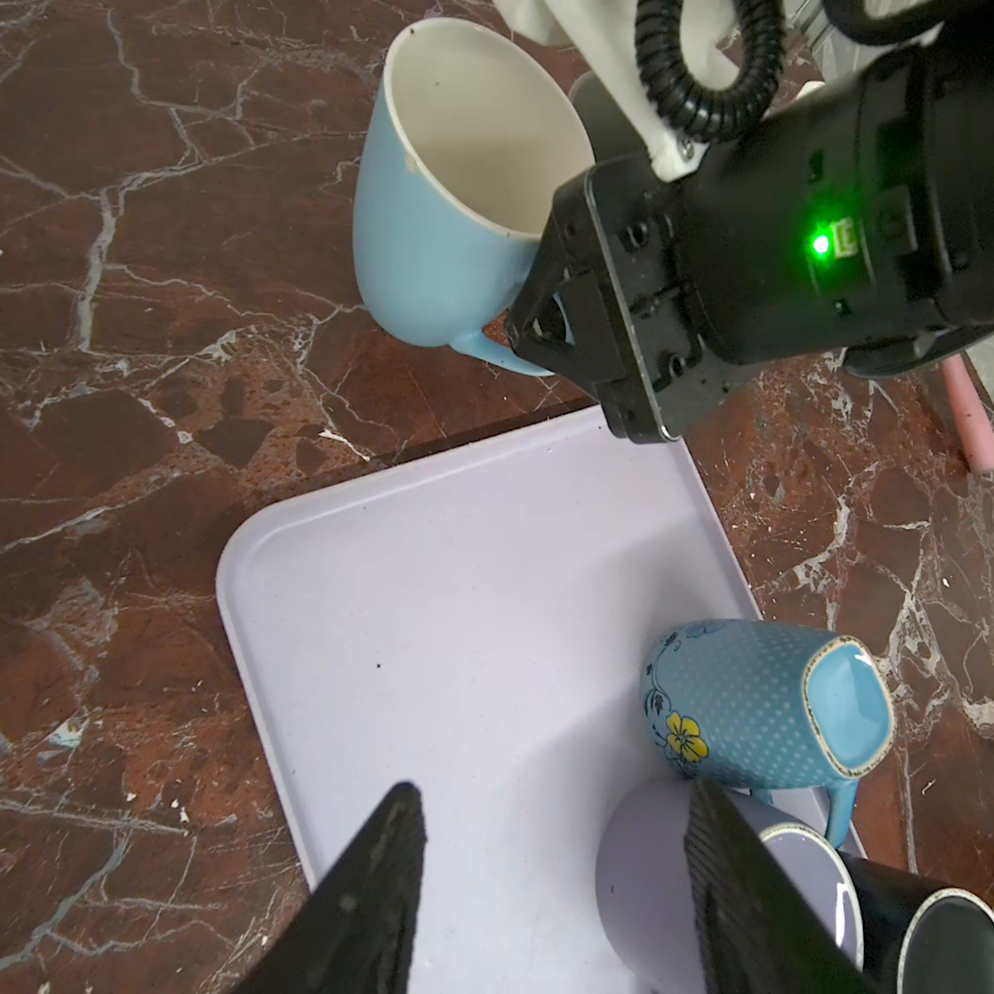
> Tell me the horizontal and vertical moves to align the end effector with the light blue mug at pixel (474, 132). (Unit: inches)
left by 1.3 inches, then up by 4.3 inches
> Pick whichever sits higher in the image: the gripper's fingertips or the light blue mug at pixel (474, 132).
the light blue mug at pixel (474, 132)
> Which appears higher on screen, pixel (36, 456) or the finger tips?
pixel (36, 456)
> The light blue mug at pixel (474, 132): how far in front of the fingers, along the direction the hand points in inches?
roughly 8.5 inches
